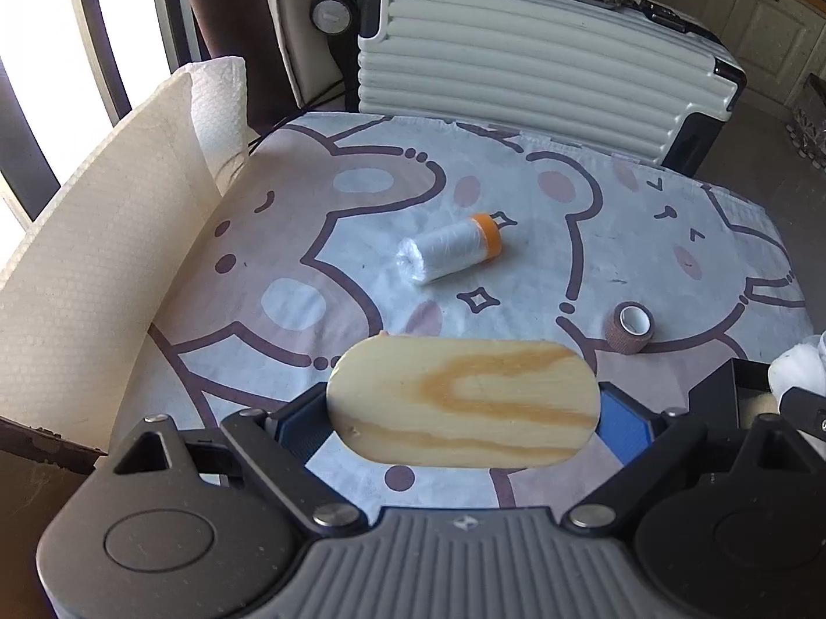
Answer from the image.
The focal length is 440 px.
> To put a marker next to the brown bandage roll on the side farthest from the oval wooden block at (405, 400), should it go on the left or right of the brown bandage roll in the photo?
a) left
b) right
b)
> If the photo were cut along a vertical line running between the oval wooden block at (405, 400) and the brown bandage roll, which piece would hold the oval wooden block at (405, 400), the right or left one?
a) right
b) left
b)
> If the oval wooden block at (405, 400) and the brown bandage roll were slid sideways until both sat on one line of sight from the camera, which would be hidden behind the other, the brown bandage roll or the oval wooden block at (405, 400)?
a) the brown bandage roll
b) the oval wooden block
a)
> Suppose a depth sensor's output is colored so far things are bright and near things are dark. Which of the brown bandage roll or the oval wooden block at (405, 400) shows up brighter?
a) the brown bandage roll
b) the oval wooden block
a)
